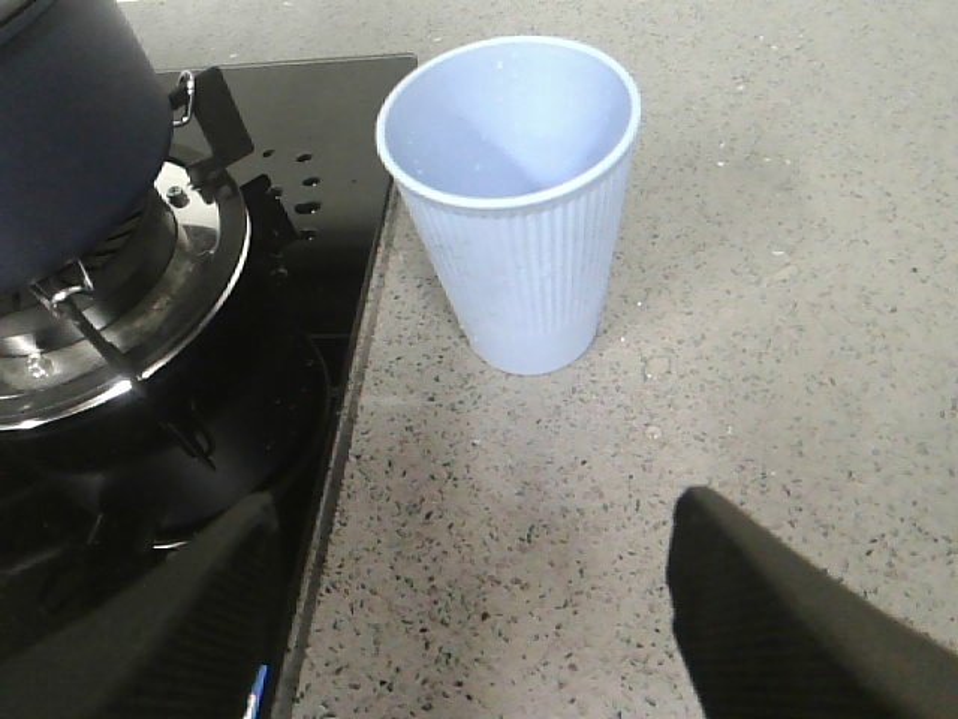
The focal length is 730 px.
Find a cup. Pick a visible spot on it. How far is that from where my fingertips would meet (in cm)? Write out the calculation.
Where the fingertips would meet: at (489, 543), depth: about 11.7 cm
Cup: at (506, 138), depth: about 27.6 cm
Ahead = object depth - fingertip depth = 27.6 - 11.7 = 15.9 cm
Right of the fingertips: about 0.8 cm
Down from the fingertips: about -10.9 cm
Straight-line distance = sqrt(ahead^2 + right^2 + down^2) = sqrt(15.9^2 + 0.8^2 + (-10.9)^2) = 19.3 cm
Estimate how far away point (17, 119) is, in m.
0.239
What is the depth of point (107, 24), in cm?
26.7
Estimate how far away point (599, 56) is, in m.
0.242
